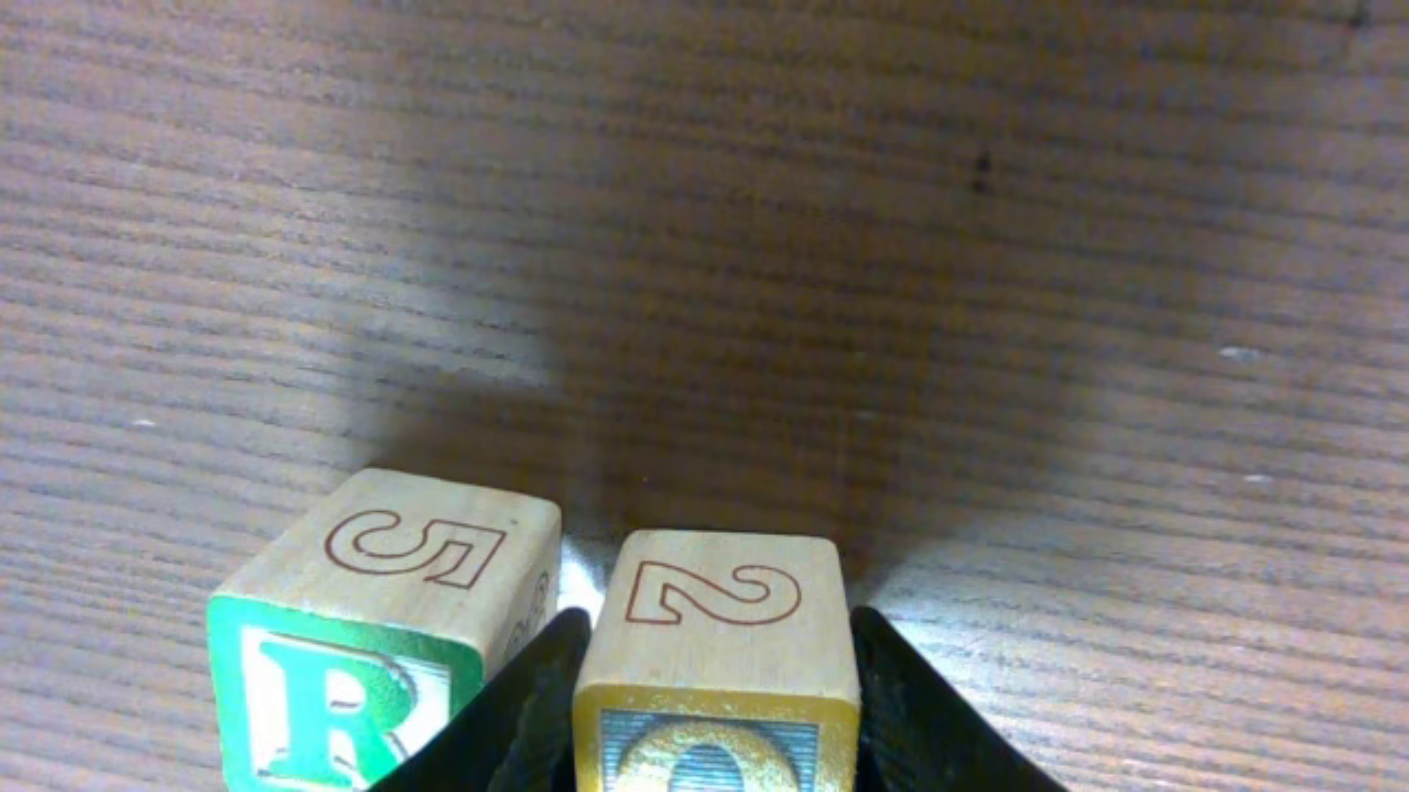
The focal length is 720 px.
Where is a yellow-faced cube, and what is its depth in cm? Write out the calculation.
Position in the image: (716, 700)
Edge pixels: (584, 661), (853, 661)
Size in the image = 853 - 584 = 269 px
Real size ≈ 2.8 cm
Depth = focal length * real size / size in the image = 720 * 2.8 / 269 = 7.5 cm
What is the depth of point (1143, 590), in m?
0.097
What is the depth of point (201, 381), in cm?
9.7
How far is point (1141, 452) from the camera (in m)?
0.090
